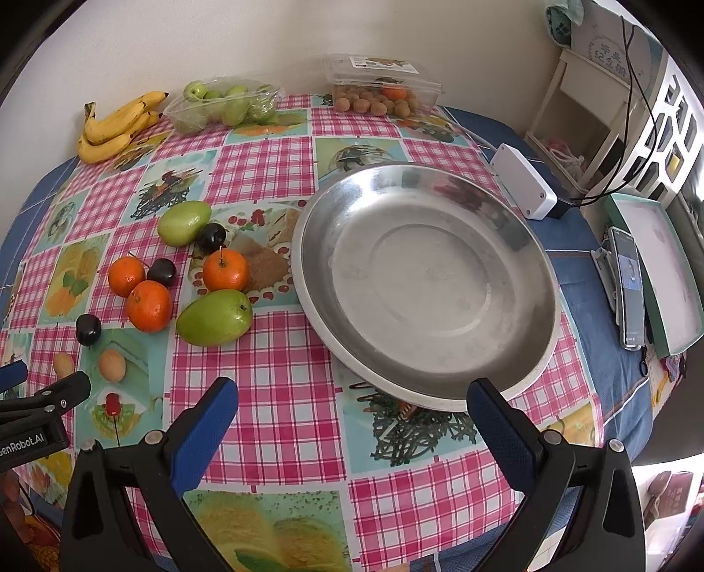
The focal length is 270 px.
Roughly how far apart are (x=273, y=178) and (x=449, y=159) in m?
0.24

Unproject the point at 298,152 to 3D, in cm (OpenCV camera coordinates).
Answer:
(-6.5, -18.6, 29.5)

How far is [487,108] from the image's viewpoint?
1.432ft

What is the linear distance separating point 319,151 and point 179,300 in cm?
23.8

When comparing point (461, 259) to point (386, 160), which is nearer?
point (461, 259)

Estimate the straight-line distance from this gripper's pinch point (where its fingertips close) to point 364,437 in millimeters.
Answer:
64

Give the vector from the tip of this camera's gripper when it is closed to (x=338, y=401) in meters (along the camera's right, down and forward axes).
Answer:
(-0.009, 0.031, 0.045)

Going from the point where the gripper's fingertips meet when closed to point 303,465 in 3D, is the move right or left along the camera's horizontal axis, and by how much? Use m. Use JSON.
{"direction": "left", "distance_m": 0.032}

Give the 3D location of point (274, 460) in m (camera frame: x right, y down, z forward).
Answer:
(-0.050, 0.103, 0.151)

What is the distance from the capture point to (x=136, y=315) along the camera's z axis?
0.507ft

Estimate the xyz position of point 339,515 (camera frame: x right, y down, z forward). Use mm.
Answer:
(-7, 138, 135)

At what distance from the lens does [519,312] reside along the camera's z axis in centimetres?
21.5

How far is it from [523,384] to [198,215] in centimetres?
29.3

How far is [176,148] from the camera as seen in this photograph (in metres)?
0.29

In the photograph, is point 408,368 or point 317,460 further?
point 408,368

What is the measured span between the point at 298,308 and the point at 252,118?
32.3 cm

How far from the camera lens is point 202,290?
20.2cm

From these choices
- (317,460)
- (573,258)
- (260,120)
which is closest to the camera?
(317,460)

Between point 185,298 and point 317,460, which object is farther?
point 185,298

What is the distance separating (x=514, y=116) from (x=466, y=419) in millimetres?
669

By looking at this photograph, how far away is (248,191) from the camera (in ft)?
0.85

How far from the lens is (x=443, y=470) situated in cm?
15.3

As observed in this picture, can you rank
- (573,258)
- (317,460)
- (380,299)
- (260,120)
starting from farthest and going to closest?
(260,120) > (573,258) > (380,299) > (317,460)

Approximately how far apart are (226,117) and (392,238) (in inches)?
12.60

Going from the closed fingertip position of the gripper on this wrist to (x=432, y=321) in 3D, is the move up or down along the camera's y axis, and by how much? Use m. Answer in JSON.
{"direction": "up", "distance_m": 0.021}

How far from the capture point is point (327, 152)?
11.74 inches

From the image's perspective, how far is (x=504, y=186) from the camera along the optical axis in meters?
0.31
